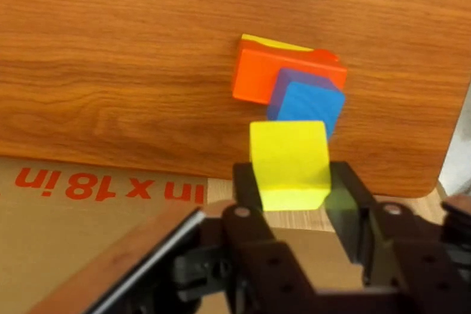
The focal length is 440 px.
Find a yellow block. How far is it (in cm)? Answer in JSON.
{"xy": [287, 142], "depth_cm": 17.5}
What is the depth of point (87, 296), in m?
0.091
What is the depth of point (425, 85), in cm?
34.4
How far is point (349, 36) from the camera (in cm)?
32.9
